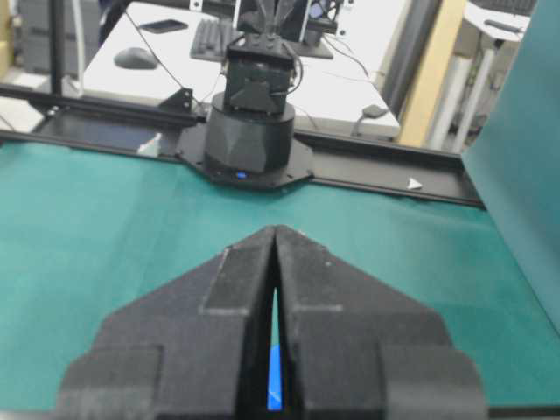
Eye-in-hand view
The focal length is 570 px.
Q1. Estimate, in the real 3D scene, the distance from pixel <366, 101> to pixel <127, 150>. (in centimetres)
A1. 68.7 cm

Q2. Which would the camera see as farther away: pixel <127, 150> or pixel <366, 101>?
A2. pixel <366, 101>

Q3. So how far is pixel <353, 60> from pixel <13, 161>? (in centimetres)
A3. 109.5 cm

